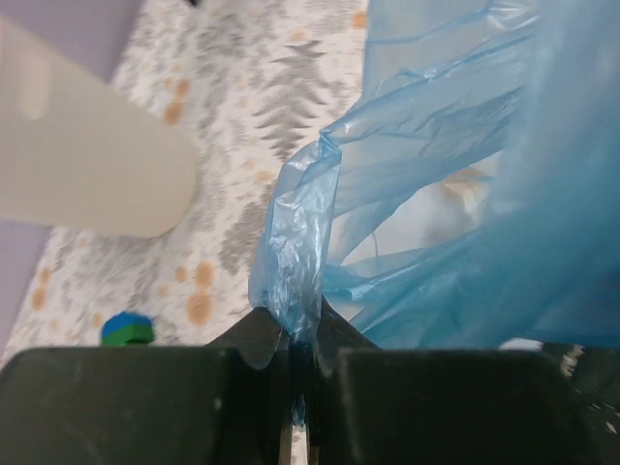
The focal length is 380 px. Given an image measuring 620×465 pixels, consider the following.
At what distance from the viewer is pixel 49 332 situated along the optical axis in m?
0.599

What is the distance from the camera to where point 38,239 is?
2.108 ft

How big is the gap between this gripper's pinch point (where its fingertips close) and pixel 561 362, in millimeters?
265

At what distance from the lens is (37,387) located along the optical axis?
0.103 feet

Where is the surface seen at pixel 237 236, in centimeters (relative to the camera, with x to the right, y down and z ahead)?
(-7.7, 0.1, 45.7)

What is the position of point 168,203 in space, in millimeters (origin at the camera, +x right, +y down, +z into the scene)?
(-167, -40, 472)

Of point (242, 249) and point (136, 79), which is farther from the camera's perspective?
point (136, 79)

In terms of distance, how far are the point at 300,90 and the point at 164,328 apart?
1.123 feet

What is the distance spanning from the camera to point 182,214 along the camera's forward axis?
1.643 ft

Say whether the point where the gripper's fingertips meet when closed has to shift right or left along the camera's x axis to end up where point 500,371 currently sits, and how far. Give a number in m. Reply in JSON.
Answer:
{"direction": "right", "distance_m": 0.019}

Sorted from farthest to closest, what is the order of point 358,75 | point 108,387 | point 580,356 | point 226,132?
point 226,132 → point 358,75 → point 580,356 → point 108,387

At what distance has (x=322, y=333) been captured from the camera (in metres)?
0.086

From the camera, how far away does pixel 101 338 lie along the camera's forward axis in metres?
0.488

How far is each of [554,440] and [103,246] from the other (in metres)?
0.632

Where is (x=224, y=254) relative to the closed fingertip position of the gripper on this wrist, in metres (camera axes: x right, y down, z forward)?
(-0.093, 0.004, 0.312)

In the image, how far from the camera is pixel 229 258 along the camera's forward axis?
0.457m

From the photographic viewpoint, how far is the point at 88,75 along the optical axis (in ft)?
1.261

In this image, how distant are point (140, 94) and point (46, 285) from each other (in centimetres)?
35.3

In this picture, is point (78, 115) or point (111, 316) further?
point (111, 316)

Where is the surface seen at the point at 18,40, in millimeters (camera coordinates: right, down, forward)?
(-237, -164, 314)

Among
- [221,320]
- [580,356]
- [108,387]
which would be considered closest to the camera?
[108,387]

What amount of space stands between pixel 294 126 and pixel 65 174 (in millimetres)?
244

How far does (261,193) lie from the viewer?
0.452m

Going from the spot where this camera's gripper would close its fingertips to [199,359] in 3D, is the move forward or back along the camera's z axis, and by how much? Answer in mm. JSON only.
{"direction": "back", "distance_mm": 116}

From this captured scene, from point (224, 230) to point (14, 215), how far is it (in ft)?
0.690

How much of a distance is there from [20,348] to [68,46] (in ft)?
1.640

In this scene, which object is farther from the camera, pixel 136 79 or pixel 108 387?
pixel 136 79
